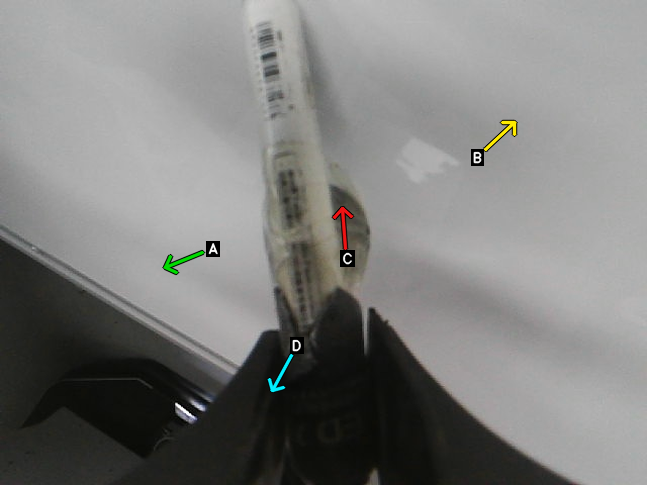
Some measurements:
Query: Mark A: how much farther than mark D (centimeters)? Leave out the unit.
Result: 20.0
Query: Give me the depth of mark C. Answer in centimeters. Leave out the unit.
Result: 17.6
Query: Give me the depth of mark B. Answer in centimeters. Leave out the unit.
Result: 13.5
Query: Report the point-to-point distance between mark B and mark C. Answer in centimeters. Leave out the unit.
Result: 6.4
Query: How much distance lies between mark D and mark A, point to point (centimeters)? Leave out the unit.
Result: 21.6
